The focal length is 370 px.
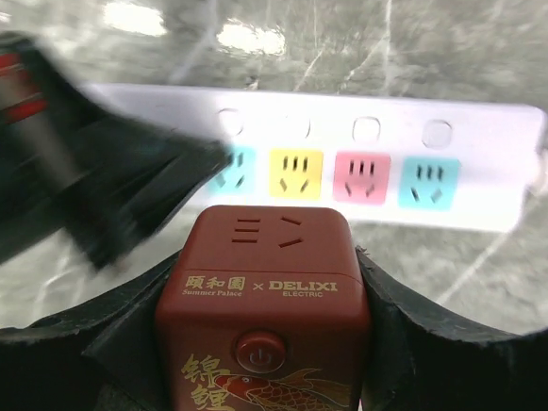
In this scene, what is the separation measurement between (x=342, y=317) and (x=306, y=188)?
0.606 ft

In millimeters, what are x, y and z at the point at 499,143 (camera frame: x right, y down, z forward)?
(152, -42, 245)

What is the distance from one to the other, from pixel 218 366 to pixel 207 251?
33 mm

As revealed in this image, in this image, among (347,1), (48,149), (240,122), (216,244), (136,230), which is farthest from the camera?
(240,122)

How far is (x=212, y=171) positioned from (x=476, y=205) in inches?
7.37

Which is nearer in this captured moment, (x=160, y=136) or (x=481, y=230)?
(x=160, y=136)

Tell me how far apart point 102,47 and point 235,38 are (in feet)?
0.30

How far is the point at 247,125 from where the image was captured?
0.26 m

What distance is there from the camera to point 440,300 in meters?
0.29

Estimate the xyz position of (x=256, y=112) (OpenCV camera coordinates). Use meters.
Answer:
(-0.012, -0.064, 0.257)

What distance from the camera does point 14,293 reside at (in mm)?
340

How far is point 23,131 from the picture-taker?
0.449ft

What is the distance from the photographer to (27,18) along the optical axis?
25.4cm

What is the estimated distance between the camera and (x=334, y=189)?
27.0 cm

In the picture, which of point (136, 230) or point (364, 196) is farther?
point (364, 196)

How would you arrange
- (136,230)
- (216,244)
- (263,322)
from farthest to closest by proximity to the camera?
(136,230)
(216,244)
(263,322)

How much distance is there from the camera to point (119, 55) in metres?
0.26

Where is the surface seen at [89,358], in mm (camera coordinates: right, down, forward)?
(-34, 28, 68)

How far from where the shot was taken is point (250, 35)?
0.24 metres

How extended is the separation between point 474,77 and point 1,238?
26.7 cm

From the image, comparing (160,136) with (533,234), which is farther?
(533,234)

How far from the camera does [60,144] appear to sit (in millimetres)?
146

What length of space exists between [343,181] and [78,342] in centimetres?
22.3
